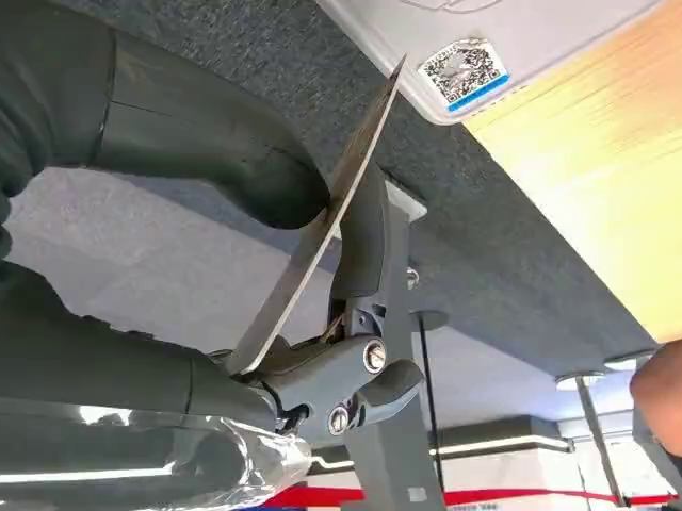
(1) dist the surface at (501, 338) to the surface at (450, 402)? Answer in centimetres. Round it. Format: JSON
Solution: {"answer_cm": 159}
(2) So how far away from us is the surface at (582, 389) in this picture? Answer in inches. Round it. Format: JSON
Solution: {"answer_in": 136}
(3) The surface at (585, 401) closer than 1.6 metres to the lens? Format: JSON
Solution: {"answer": false}
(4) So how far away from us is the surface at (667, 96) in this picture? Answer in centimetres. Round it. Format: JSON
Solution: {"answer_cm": 21}
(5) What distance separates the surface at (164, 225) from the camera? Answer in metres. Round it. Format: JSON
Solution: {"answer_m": 1.55}
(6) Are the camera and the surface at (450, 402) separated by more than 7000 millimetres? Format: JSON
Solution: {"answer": false}
